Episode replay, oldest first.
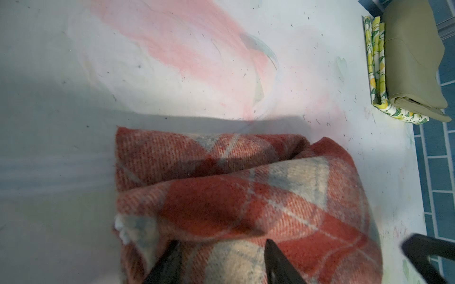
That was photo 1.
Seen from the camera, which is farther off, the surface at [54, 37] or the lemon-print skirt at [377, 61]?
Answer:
The lemon-print skirt at [377, 61] is the more distant one.
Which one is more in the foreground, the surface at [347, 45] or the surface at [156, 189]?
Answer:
That would be the surface at [156, 189].
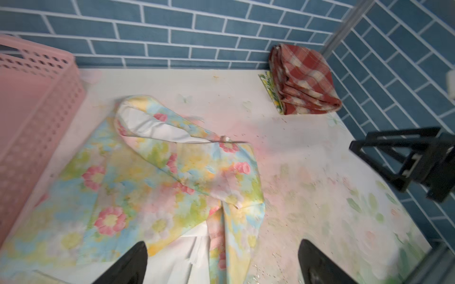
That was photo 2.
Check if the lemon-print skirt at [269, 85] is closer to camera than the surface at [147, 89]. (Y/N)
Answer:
N
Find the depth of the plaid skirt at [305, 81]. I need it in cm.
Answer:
Around 53.6 centimeters.
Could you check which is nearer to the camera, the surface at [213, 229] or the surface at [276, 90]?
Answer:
The surface at [213, 229], I think.
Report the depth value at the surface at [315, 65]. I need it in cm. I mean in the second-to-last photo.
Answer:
22.5 centimeters, roughly.
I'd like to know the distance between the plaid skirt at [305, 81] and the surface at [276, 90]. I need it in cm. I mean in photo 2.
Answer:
That's roughly 9.6 centimeters.
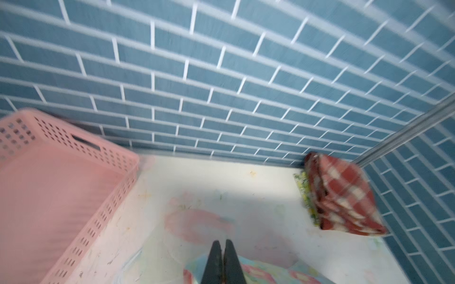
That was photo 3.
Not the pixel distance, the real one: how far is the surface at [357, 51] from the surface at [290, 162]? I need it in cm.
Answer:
The distance is about 34.9 centimeters.
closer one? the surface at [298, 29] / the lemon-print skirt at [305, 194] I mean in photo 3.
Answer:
Going with the surface at [298, 29].
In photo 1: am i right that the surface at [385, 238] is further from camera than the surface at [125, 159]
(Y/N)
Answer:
Y
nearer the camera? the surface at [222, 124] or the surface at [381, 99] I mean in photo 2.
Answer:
That would be the surface at [222, 124].
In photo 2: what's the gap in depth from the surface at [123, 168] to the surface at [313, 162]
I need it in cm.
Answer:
Depth difference is 17.8 centimeters.
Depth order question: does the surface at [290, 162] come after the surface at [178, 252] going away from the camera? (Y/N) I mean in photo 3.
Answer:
Y
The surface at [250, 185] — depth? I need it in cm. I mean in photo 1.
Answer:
Around 9.8 centimeters.
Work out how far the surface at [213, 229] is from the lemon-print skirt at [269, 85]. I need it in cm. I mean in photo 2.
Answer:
Roughly 49.4 centimeters in a straight line.
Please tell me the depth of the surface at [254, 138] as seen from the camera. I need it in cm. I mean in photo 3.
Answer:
Approximately 50.6 centimeters.
